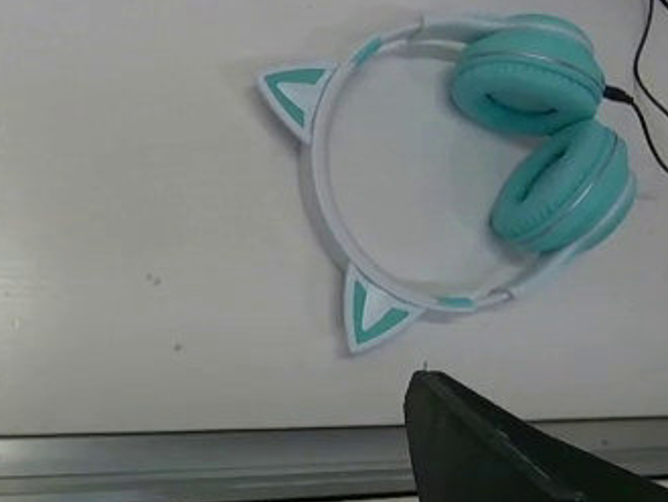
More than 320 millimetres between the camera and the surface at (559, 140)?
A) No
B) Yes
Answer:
B
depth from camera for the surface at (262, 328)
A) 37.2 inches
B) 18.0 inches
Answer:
B
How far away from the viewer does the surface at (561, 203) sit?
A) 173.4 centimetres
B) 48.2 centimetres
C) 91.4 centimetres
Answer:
B
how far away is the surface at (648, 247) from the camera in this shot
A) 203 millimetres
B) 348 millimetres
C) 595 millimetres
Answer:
C
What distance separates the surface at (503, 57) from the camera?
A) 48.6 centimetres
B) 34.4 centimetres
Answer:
A
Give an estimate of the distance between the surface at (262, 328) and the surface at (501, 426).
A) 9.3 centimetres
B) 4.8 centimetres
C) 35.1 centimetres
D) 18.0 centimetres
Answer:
C
